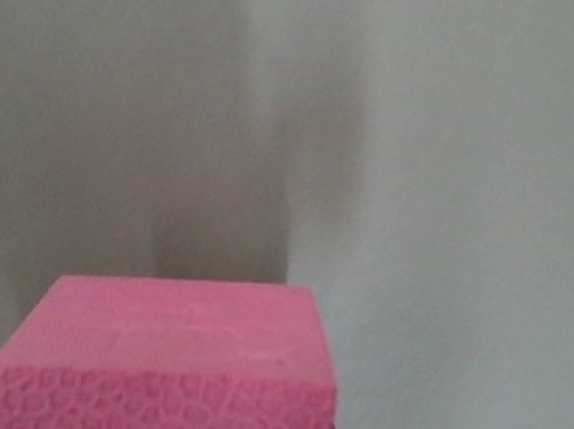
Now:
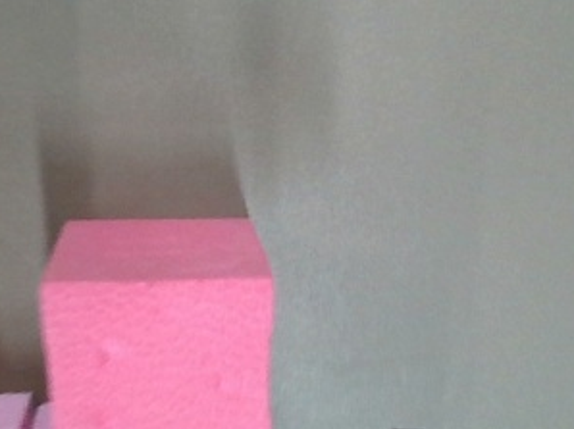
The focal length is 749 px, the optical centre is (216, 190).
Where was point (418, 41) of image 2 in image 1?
[360, 308]
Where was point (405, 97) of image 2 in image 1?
[346, 369]
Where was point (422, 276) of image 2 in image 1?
out of view
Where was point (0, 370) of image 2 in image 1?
out of view
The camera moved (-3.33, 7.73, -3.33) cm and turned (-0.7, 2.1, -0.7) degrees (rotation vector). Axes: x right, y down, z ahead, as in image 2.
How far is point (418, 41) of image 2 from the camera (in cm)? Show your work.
Match in image 1: (360, 308)
Lens distortion: small
Corrected for the turn = (360, 308) rotated by (0.7, -2.1, 0.7) degrees = (330, 299)
Disparity in y = 299 - 41 = 258 px
Pixels from centre = 299 - 190 = 109 px
Depth = (focal length * move down - pixels from centre * move ahead) / disparity = (749 * 7.73 - 109 * (-3.33)) / 258 = (5789.77 - (-362.97)) / 258 = 6152.74 / 258 = 23.8 cm
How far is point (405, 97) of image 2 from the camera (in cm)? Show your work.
Match in image 1: (346, 369)
Lens distortion: small
Corrected for the turn = (346, 369) rotated by (0.7, -2.1, 0.7) degrees = (315, 360)
Disparity in y = 360 - 97 = 263 px
Pixels from centre = 360 - 190 = 170 px
Depth = (focal length * move down - pixels from centre * move ahead) / disparity = (749 * 7.73 - 170 * (-3.33)) / 263 = (5789.77 - (-566.1)) / 263 = 6355.87 / 263 = 24.2 cm
